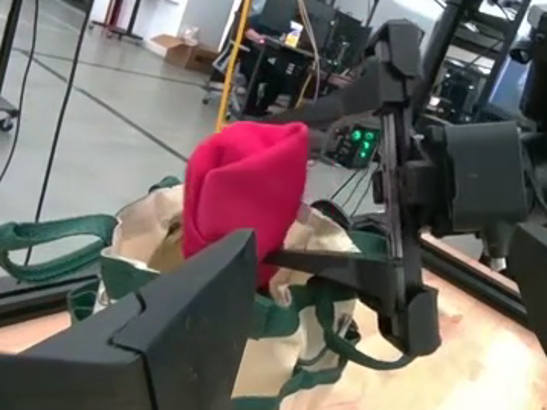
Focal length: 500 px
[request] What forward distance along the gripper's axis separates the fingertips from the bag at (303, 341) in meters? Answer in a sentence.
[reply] In the gripper's forward direction, the gap from the tips to the bag measures 0.104 meters.
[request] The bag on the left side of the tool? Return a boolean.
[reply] true
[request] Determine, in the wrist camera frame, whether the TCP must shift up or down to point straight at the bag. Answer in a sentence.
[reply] For the jaws to point directly at the bag, the camera frame direction is down.
